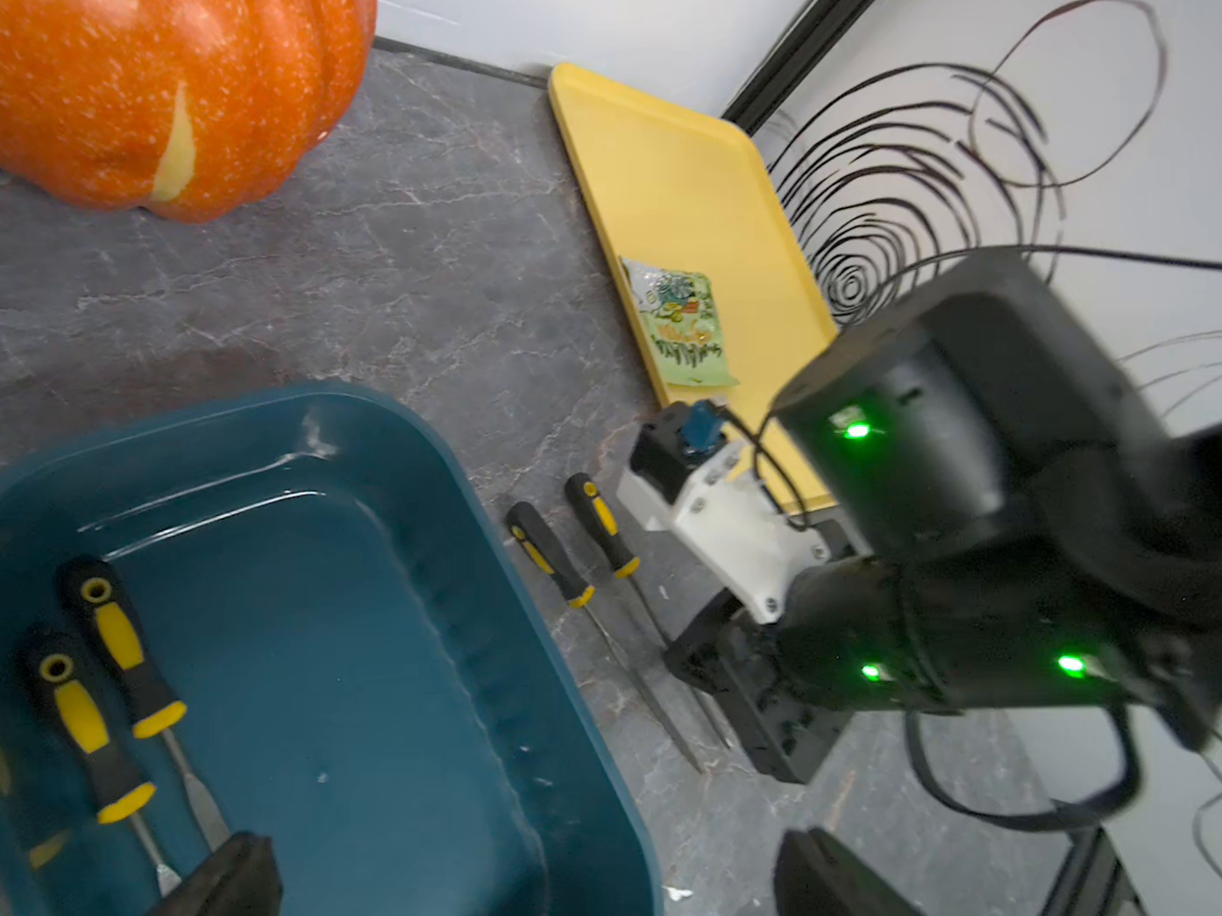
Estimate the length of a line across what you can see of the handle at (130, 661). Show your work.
Real size ≈ 6.5 cm
Opposite edges: (73, 559), (167, 728)
Size in pixels = √((167 − 73)² + (728 − 559)²) = 193 px
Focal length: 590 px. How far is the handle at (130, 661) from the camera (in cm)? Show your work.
Depth = focal length × real size / size in pixels = 590 × 6.5 / 193 = 19.9 cm
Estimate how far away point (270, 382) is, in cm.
28.0
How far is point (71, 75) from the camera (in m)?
0.183
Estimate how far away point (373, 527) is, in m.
0.273
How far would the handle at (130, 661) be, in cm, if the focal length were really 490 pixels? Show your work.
Depth = focal length × real size / size in pixels = 490 × 6.5 / 193 = 16.5 cm
